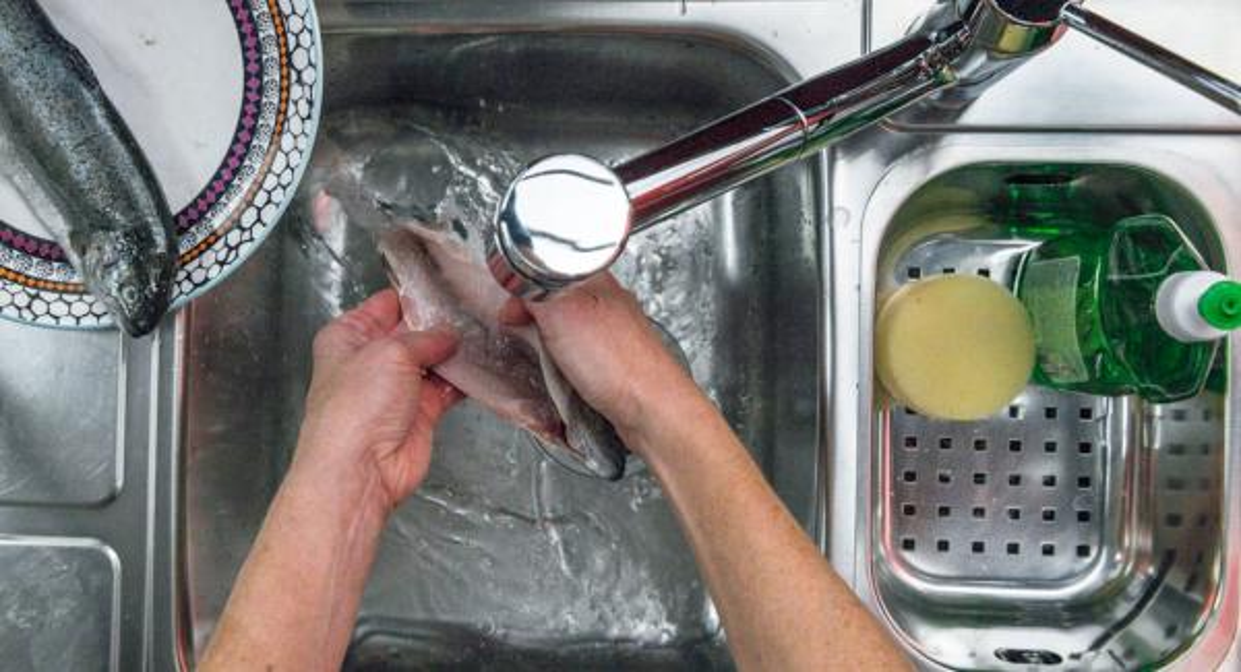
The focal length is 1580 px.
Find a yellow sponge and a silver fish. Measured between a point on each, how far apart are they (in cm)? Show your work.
Yellow sponge: pixel (954, 346), depth ~ 92.2 cm
Silver fish: pixel (456, 276), depth ~ 89.8 cm
Gap across the image ~ 29.2 cm
Depth gap = 92.2 - 89.8 = 2.4 cm
Straight-line distance = sqrt(gap across the image**2 + depth gap**2) = sqrt(29.2**2 + 2.4**2) = 29.3 cm
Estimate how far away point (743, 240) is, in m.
1.032
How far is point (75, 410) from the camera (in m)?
0.935
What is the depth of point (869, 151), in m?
0.916
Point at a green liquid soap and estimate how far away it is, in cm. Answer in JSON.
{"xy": [1126, 311], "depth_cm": 88.7}
